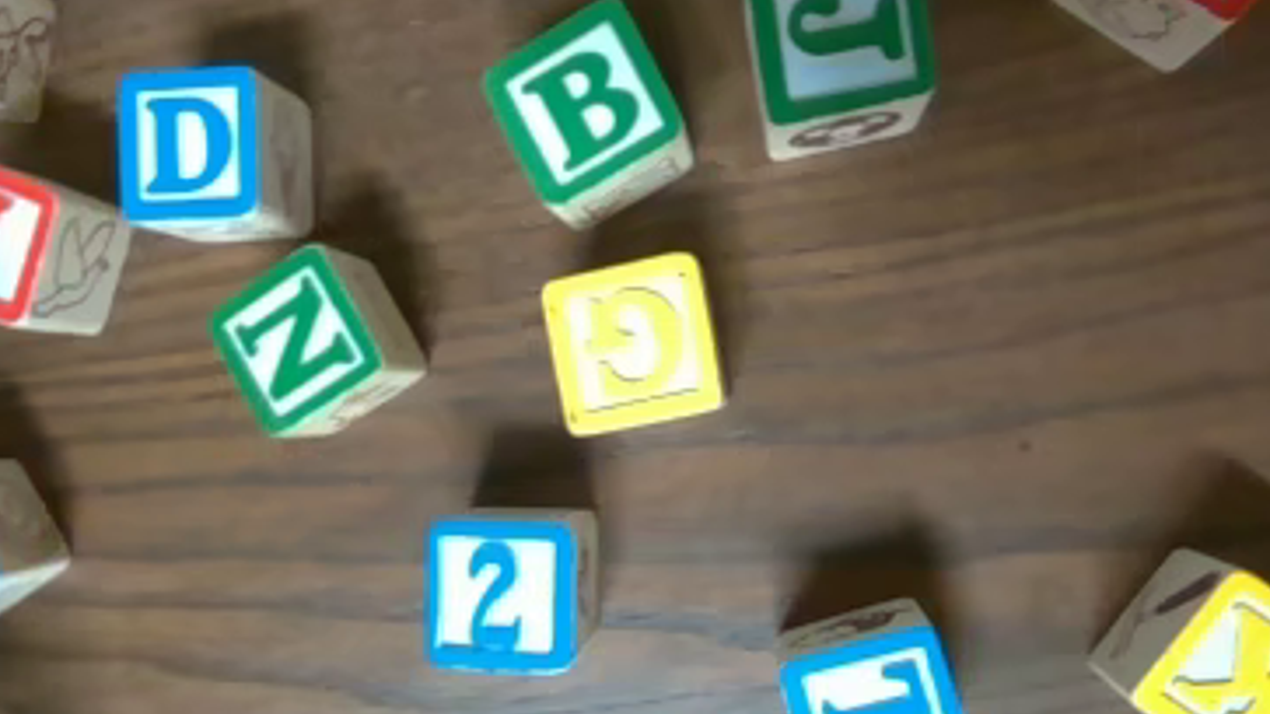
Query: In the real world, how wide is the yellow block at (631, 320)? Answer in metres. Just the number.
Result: 0.030
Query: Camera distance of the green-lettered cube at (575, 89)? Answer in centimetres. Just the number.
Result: 21.2
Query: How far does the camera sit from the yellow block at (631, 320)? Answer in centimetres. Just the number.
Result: 21.4
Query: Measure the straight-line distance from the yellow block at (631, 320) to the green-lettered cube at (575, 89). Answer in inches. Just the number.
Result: 1.7
